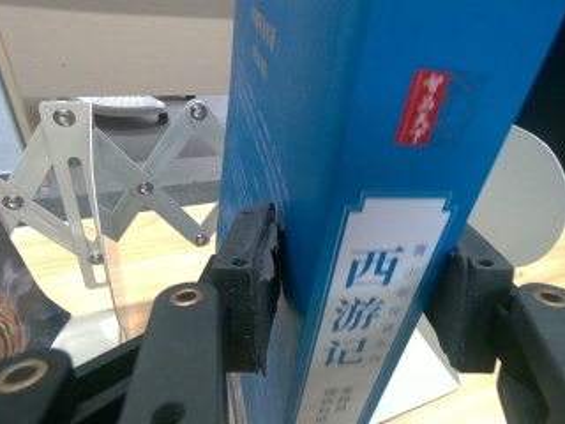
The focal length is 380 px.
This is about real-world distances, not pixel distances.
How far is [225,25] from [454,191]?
1.378 meters

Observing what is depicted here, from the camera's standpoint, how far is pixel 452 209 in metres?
0.068

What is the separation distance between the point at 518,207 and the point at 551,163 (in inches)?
1.18

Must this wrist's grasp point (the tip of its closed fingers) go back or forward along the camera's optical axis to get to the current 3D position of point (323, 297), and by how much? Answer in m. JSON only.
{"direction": "back", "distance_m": 0.038}

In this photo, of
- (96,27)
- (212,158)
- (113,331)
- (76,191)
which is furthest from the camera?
(212,158)

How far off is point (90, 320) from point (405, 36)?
286 mm

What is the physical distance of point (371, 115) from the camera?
2.21 inches

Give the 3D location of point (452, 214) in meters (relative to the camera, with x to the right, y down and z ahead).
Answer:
(0.031, 0.000, 0.069)

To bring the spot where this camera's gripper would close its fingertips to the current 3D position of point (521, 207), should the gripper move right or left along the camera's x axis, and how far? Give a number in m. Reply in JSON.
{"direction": "right", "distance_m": 0.114}

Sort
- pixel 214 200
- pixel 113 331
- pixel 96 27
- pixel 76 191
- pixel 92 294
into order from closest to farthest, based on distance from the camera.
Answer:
pixel 76 191
pixel 113 331
pixel 92 294
pixel 96 27
pixel 214 200

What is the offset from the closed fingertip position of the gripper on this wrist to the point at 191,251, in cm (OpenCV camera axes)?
(-9.6, 2.8, 22.9)

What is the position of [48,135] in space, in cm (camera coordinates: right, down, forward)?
(-12.1, -4.0, 20.5)

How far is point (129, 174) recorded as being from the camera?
0.235 metres

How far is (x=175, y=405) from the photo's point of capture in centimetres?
4.9

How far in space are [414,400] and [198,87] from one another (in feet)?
4.370

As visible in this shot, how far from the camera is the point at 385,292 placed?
0.077 meters

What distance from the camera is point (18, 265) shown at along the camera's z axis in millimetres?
233

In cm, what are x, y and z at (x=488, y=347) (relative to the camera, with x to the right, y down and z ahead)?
(4.1, 2.7, 7.4)

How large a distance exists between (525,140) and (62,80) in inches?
54.50

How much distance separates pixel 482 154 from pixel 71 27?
138.3cm

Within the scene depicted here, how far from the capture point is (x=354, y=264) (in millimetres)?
71

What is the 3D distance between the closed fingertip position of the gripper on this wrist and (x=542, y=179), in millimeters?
140

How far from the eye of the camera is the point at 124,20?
1186mm

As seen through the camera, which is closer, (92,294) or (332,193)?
(332,193)

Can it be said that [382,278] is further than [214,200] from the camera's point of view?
No

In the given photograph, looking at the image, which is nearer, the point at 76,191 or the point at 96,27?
the point at 76,191

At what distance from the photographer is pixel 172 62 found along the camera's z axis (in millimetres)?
1305
